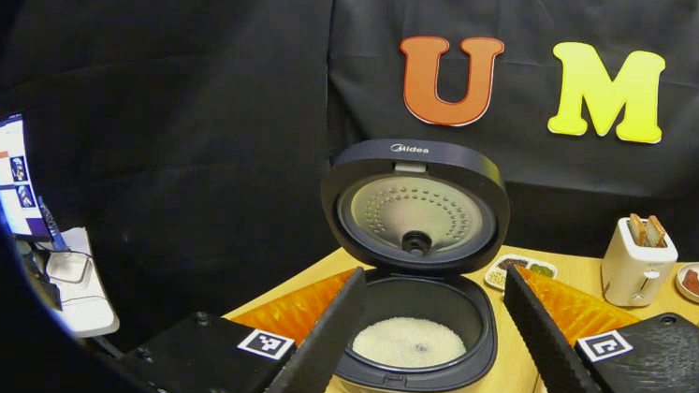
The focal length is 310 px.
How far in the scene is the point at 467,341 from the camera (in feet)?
1.232

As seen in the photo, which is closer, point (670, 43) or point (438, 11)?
point (670, 43)

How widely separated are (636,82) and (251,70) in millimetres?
1088

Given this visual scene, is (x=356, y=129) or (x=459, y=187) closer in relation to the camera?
(x=459, y=187)

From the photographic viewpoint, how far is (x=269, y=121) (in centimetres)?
87.9

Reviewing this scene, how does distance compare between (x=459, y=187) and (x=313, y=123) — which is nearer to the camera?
(x=459, y=187)

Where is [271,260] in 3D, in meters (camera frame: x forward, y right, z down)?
(1.032, -0.289, 0.263)

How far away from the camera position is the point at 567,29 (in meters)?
0.502

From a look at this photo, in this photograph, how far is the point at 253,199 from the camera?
0.929 metres

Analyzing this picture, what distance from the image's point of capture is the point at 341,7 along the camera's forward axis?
834 mm

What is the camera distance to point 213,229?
34.13 inches

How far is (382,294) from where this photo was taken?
44.4 centimetres

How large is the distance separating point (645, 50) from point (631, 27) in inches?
3.36

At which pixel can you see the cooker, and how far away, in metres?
(412,328), 0.443 metres

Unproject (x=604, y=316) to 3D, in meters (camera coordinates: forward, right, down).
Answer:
(0.073, 0.086, 0.059)

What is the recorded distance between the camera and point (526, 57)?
608 millimetres

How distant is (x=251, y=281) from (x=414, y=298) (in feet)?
2.421

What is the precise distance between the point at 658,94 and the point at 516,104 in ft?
1.394
